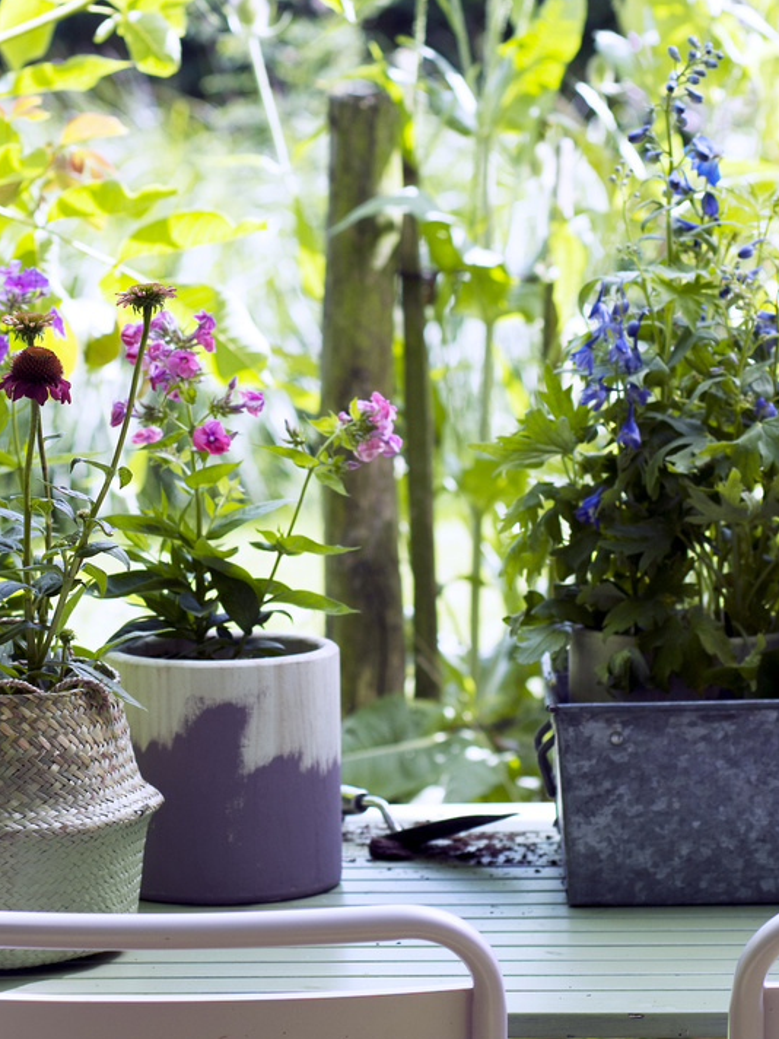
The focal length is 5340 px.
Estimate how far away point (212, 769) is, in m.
4.061
